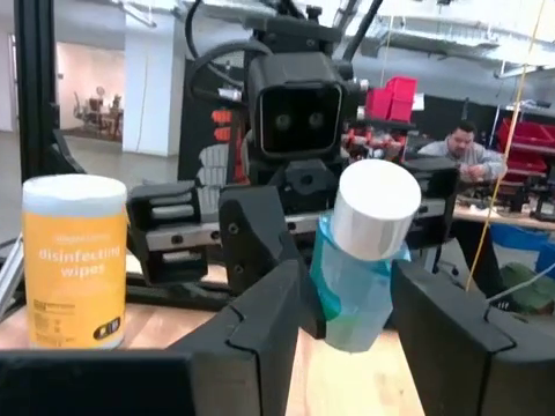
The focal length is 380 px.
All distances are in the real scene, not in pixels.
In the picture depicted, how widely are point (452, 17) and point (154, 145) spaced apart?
4.05m

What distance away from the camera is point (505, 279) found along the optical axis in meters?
2.63

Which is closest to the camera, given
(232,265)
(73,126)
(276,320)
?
(276,320)

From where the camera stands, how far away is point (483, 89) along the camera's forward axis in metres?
4.63

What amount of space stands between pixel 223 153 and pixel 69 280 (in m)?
2.30

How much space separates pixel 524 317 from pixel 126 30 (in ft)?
17.63

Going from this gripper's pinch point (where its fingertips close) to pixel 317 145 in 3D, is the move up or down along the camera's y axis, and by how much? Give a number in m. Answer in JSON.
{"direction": "up", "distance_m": 0.055}

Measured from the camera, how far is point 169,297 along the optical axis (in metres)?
0.62

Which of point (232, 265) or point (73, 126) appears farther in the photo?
point (73, 126)

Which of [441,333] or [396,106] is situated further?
[396,106]

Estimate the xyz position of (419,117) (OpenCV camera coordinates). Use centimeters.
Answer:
(178.8, -114.5, 457.6)

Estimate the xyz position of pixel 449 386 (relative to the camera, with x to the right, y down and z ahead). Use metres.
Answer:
(0.033, 0.035, 0.069)

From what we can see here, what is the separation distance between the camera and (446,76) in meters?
4.65

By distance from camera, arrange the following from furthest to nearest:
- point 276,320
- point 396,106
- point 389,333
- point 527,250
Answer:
point 527,250, point 396,106, point 389,333, point 276,320

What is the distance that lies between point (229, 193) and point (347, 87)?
0.08 metres

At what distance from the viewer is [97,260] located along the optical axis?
1.471 feet

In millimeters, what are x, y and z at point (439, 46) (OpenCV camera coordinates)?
(2044, -2030, 4530)

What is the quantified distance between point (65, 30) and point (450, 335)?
609.2 centimetres

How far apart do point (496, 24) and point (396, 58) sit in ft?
3.90

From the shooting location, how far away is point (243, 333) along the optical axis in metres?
0.06

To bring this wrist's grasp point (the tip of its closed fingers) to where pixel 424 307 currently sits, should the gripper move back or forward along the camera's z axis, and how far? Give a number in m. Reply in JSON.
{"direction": "back", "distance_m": 0.029}

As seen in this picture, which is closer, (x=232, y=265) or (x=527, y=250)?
(x=232, y=265)

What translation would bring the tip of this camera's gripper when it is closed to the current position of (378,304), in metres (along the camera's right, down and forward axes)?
(0.015, 0.014, 0.016)

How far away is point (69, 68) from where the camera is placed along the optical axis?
5.09 metres

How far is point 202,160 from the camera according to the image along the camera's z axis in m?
2.83

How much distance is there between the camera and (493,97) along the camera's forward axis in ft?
15.22

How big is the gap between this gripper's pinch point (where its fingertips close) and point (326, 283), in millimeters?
19
